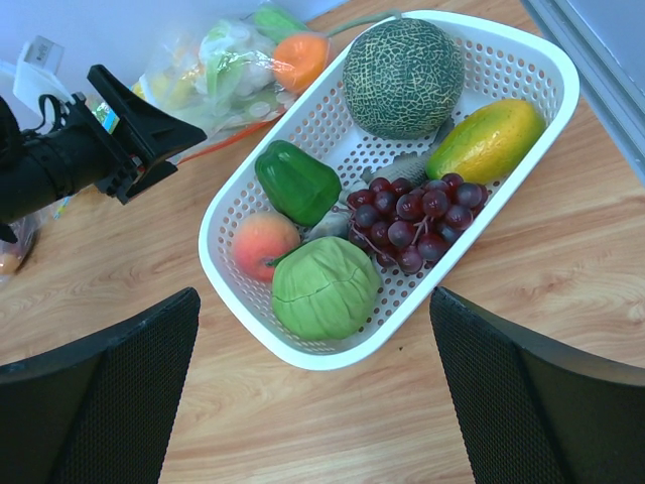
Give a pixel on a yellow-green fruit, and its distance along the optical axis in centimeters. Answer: 489,141, 34 cm
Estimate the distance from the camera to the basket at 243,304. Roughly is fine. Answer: 35 cm
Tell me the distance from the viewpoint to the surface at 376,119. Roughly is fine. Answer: 38 cm
